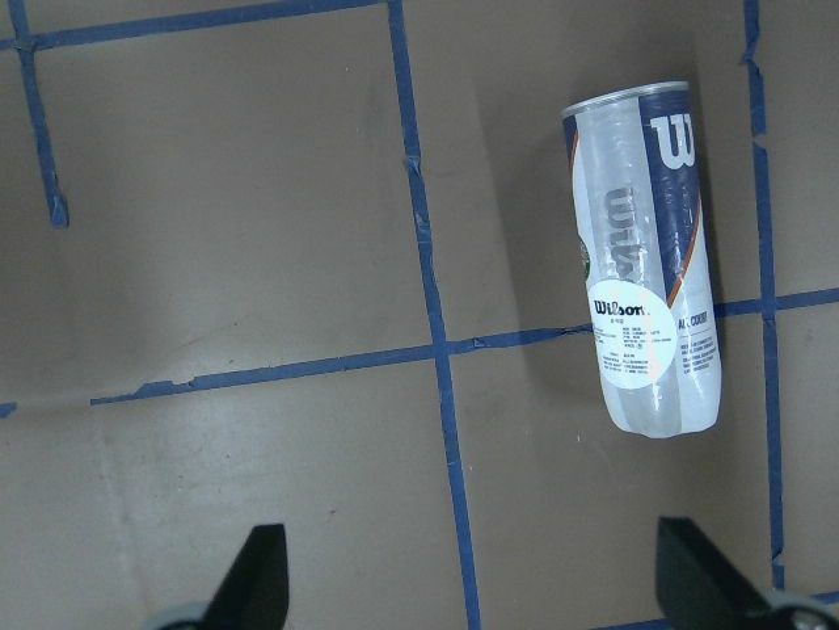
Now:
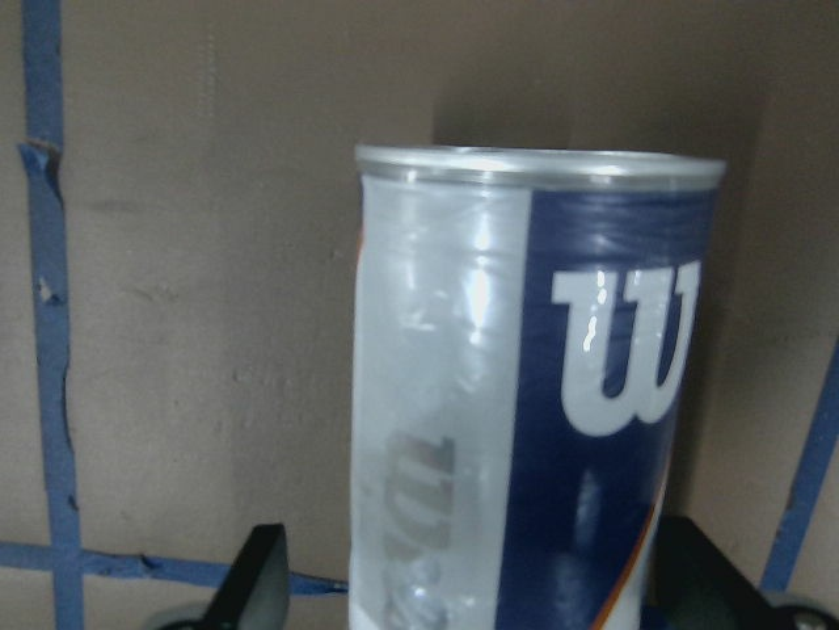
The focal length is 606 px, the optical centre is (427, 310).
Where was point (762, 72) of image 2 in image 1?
[685, 56]
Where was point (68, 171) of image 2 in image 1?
[424, 165]
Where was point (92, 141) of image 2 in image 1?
[432, 150]
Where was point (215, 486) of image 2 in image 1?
[503, 292]
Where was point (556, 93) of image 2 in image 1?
[608, 85]
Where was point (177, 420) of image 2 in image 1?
[482, 264]
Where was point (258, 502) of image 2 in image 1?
[523, 295]
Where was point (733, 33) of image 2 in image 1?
[669, 45]
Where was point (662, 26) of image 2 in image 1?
[642, 50]
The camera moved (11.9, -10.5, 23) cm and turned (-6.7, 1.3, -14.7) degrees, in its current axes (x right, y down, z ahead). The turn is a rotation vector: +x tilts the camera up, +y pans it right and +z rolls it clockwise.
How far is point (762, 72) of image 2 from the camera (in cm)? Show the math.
Same point in image 1: (685, 56)
Lens distortion: small
Without the rotation = (685, 56) rotated by (6.7, -1.3, 14.7) degrees = (749, 49)
Disparity in y = 49 - 72 = -23 px
Pixels from centre = 49 - 310 = -261 px
Depth = (focal length · move down - pixels from centre · move ahead) / disparity = (606 · (-10.5) - (-261) · 23) / (-23) = (-6363 - (-6003)) / (-23) = -360 / (-23) = 15.7 cm
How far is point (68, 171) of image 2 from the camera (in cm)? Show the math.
Same point in image 1: (424, 165)
Lens distortion: small
Without the rotation = (424, 165) rotated by (6.7, -1.3, 14.7) degrees = (458, 91)
Disparity in x = 458 - 68 = 390 px
Pixels from centre = 458 - 427 = 31 px
Depth = (focal length · move right - pixels from centre · move ahead) / disparity = (606 · 11.9 - 31 · 23) / 390 = (7211.4 - 713) / 390 = 6498.4 / 390 = 16.7 cm
